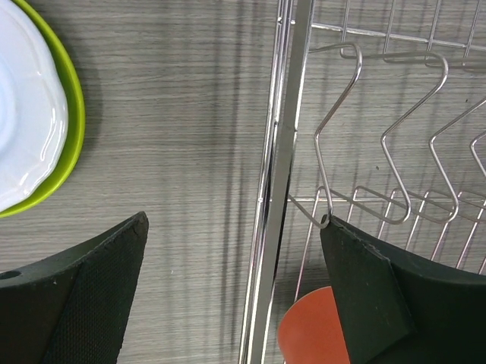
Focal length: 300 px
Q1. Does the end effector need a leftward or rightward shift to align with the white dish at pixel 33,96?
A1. left

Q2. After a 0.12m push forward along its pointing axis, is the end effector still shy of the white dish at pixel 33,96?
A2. no

